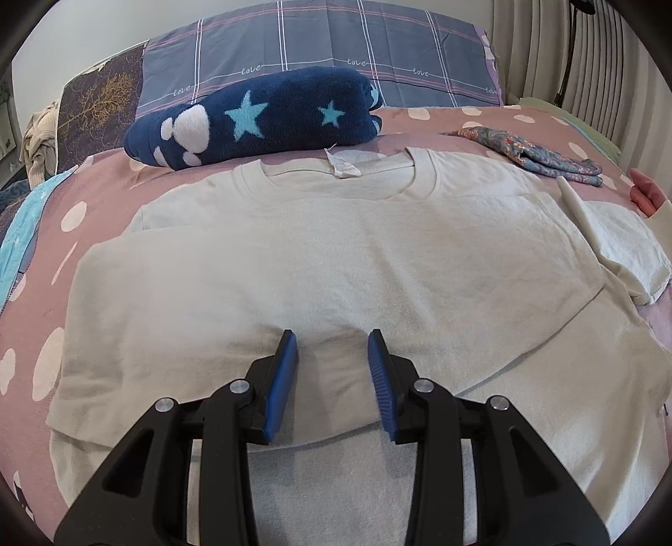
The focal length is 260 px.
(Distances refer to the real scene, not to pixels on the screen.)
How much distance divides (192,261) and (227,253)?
0.082 feet

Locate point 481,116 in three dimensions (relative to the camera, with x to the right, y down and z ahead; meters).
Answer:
(0.430, -0.455, 0.557)

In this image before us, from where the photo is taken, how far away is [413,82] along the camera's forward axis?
700 mm

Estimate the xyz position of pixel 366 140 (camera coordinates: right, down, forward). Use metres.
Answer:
(0.036, -0.143, 0.254)

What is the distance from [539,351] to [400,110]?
2.450ft

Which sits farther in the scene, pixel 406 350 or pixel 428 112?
pixel 428 112

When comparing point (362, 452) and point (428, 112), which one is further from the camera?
point (428, 112)

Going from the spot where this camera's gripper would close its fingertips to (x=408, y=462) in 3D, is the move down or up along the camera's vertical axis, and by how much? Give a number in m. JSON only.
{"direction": "down", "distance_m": 0.038}

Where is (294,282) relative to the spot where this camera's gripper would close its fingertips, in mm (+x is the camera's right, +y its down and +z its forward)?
(-21, -30, 7)

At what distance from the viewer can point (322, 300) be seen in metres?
0.130

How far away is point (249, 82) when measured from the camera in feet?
0.723

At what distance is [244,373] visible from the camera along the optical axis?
103mm

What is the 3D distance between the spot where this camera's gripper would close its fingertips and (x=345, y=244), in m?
0.058

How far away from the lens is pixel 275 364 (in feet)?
0.294

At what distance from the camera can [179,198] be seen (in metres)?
0.202

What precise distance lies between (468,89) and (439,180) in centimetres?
94.2

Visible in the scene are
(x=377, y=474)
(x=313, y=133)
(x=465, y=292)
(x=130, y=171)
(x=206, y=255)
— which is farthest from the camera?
(x=130, y=171)

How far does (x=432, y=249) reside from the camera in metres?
0.154

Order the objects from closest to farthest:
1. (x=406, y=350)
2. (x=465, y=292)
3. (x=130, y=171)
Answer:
(x=406, y=350) < (x=465, y=292) < (x=130, y=171)

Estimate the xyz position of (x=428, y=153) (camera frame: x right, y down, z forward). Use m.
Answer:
(0.102, -0.129, 0.244)

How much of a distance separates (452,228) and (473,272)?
42 mm

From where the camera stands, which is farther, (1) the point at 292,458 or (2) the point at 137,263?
(2) the point at 137,263

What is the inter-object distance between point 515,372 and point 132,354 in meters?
0.199

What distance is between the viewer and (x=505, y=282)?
0.134 meters

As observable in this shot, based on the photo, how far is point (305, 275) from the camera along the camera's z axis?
0.460 feet

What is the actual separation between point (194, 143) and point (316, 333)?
276 millimetres

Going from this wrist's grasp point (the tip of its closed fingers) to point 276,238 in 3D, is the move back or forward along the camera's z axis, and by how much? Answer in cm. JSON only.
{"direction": "forward", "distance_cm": 2.8}
